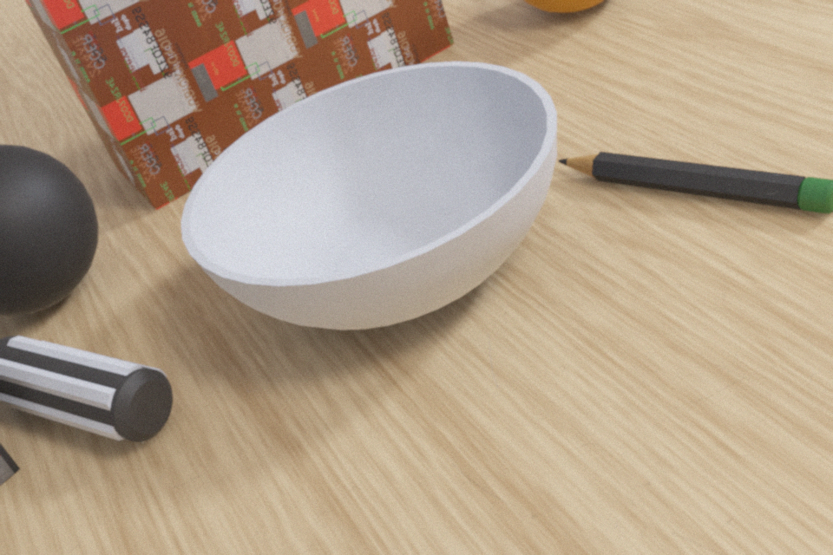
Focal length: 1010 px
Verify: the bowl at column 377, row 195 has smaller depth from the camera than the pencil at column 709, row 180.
nope

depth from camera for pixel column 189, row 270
Maybe 396 mm.

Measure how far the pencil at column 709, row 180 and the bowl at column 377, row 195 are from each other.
That's roughly 123 mm.

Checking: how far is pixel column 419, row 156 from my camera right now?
Close to 384 mm.

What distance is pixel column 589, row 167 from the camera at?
358 mm, roughly.

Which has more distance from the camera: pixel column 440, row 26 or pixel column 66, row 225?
Probably pixel column 440, row 26.

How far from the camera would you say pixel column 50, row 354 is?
It's about 332 mm away.

